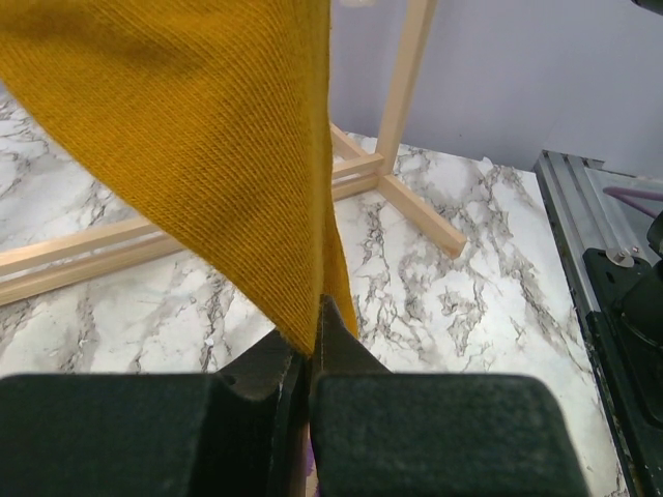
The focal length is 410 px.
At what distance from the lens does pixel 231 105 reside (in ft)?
0.244

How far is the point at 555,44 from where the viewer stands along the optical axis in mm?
497

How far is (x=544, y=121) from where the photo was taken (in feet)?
1.852

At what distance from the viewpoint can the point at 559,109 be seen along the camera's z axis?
550mm

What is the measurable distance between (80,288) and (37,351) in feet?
0.198

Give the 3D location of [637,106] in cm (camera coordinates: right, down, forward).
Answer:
(40.2, -19.6, 53.3)

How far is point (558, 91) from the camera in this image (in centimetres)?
53.5

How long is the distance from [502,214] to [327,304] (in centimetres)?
41.2

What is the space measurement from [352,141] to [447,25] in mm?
185

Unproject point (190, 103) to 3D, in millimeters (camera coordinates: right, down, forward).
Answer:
(-26, -27, 73)

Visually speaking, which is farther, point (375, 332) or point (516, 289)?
point (516, 289)

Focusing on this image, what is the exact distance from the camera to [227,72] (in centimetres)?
7.3

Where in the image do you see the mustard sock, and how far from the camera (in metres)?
(207, 135), 0.074 metres

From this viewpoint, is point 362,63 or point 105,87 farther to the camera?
point 362,63

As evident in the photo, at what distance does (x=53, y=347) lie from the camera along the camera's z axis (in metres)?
0.293

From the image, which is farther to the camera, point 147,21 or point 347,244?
point 347,244

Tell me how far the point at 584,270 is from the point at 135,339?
440 mm

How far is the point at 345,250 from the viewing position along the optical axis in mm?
406
